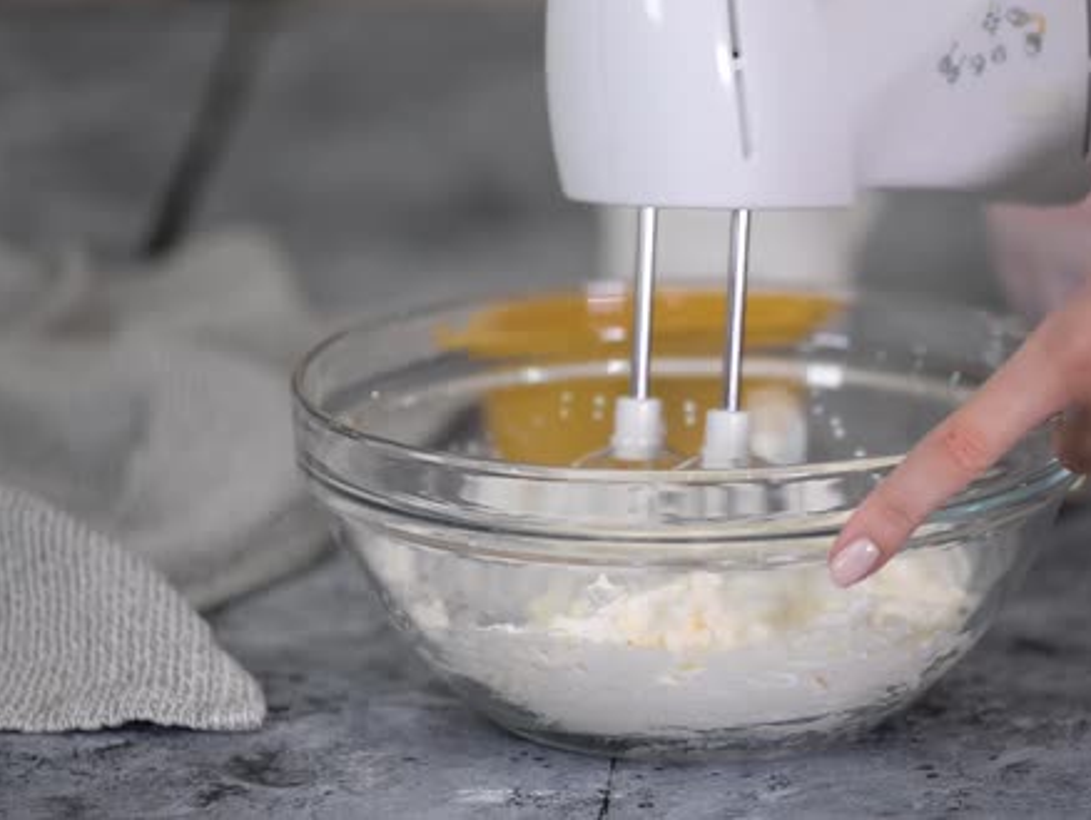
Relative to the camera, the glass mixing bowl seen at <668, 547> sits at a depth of 83.8 cm.
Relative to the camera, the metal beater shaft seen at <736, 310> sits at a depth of 88.2 cm.
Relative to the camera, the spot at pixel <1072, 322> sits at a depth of 79.4 cm.
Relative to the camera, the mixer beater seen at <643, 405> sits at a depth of 90.9 cm.
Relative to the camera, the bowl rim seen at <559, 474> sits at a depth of 82.5 cm.
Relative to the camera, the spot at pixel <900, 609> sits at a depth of 86.0 cm.
